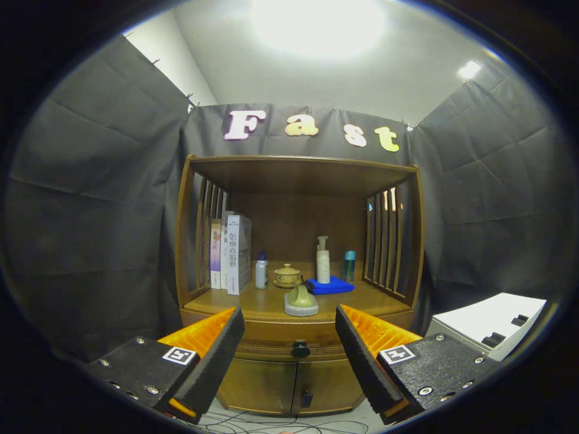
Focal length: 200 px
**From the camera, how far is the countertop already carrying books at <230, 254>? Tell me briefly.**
20.0 in, roughly.

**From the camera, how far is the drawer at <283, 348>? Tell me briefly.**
13.4 in, roughly.

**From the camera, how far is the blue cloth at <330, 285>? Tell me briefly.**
22.3 in, roughly.

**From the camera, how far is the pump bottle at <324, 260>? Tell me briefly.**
25.2 in, roughly.

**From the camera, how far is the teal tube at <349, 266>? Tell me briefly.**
24.9 in, roughly.

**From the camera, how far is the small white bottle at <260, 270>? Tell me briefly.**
22.8 in, roughly.

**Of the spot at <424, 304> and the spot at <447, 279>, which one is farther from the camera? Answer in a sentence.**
The spot at <424, 304> is farther.

